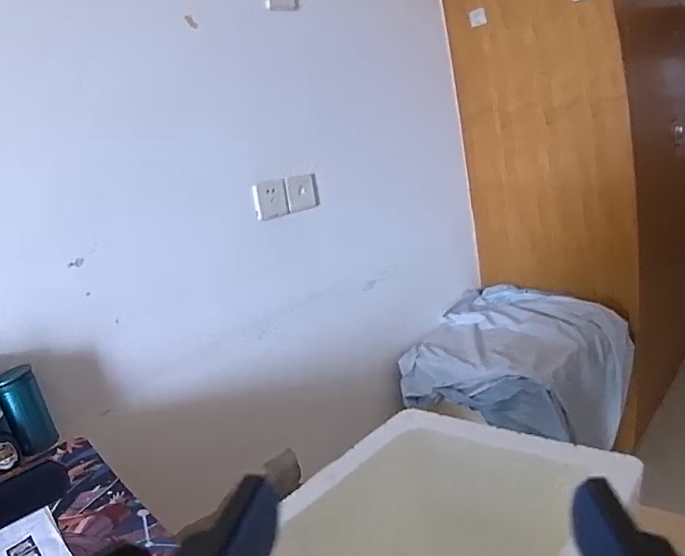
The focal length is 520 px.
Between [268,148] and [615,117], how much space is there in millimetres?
968

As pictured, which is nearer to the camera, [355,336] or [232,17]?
[232,17]

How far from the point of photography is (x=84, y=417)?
0.921 meters

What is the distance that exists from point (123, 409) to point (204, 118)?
25.21 inches

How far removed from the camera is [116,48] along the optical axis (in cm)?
93.0

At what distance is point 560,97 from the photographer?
1.403 meters

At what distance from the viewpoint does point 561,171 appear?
1.478m

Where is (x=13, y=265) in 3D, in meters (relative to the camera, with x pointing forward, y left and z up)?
(0.829, 0.623, 0.045)

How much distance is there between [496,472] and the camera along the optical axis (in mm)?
294

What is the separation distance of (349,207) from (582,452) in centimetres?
116.4

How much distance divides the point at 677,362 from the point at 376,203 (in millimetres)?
1552

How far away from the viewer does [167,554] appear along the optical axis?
0.475 meters

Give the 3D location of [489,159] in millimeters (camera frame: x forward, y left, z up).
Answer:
(1653, -480, 406)

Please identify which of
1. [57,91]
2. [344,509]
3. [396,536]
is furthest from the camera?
[57,91]

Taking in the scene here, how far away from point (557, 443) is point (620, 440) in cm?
154.5

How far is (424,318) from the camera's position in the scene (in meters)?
1.619

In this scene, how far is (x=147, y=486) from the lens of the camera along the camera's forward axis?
1.010m

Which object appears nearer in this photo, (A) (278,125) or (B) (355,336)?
(A) (278,125)

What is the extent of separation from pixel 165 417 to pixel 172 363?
118mm

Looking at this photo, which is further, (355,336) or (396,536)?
(355,336)

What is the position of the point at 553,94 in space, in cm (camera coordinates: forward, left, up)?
(141.9, -61.9, 58.4)

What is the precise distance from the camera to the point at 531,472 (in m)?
0.276

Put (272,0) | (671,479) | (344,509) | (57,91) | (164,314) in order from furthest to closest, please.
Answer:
(671,479) > (272,0) > (164,314) > (57,91) > (344,509)
